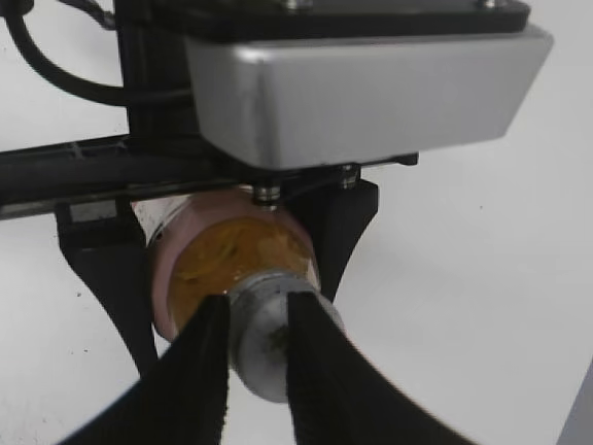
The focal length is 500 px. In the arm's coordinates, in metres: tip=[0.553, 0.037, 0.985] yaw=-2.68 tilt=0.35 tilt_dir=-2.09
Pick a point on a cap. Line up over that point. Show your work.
Cap: at (265, 345)
Going straight down, the gripper lands at: (261, 334)
Offset right in the image ≈ -0.003 m
Offset up in the image ≈ 0.001 m
Image right, in the arm's axes = (cos(yaw), sin(yaw)) = (cos(-2.68), sin(-2.68)) = (-0.895, -0.445)
Image up, in the arm's axes = (-sin(yaw), cos(yaw)) = (0.445, -0.895)
Move = offset right × image right + offset up × image up = -0.003 × (-0.895, -0.445) + 0.001 × (0.445, -0.895) = (0.003, 0.000) m
Goal = tip + move = (0.553, 0.037) + (0.003, 0.000) = (0.556, 0.037) m
Distance to move = √(0.003² + 0.000²) = 0.003 m
Already lined up (within 0.02 m)? 0.003 < 0.02, so yes
